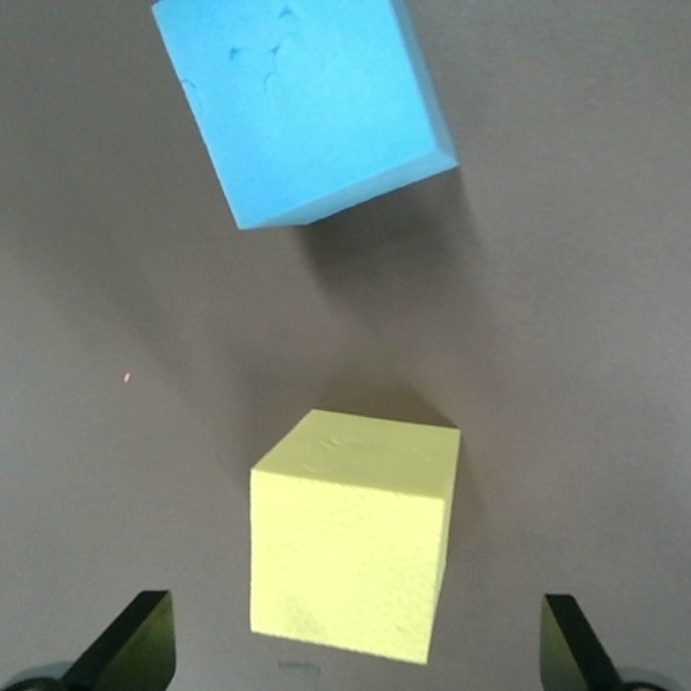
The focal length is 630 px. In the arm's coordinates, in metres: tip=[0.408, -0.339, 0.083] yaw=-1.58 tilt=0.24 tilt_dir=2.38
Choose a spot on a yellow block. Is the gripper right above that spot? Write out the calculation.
Yellow block: at (351, 532)
Going straight down, the gripper lands at: (377, 574)
Gap right in the image ≈ -0.008 m
Gap up in the image ≈ 0.014 m
Image right, in the arm's axes = (cos(yaw), sin(yaw)) = (cos(-1.58), sin(-1.58)) = (-0.009, -1.000)
Image up, in the arm's axes = (-sin(yaw), cos(yaw)) = (1.000, -0.009)
Move = gap right × image right + gap up × image up = -0.008 × (-0.009, -1.000) + 0.014 × (1.000, -0.009) = (0.014, 0.008) m
Target = tip + move = (0.408, -0.339) + (0.014, 0.008) = (0.422, -0.331) m
Length of the move = √(0.014² + 0.008²) = 0.016 m
Lined up (within 0.02 m)? 0.016 < 0.02, so yes
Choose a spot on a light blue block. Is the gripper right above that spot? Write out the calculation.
Light blue block: at (303, 103)
Going straight down, the gripper lands at: (377, 574)
Gap right in the image ≈ -0.017 m
Gap up in the image ≈ 0.134 m
Image right, in the arm's axes = (cos(yaw), sin(yaw)) = (cos(-1.58), sin(-1.58)) = (-0.009, -1.000)
Image up, in the arm's axes = (-sin(yaw), cos(yaw)) = (1.000, -0.009)
Move = gap right × image right + gap up × image up = -0.017 × (-0.009, -1.000) + 0.134 × (1.000, -0.009) = (0.134, 0.016) m
Target = tip + move = (0.408, -0.339) + (0.134, 0.016) = (0.542, -0.323) m
Length of the move = √(0.134² + 0.016²) = 0.135 m
Lined up (within 0.02 m)? 0.135 ≥ 0.02, so no
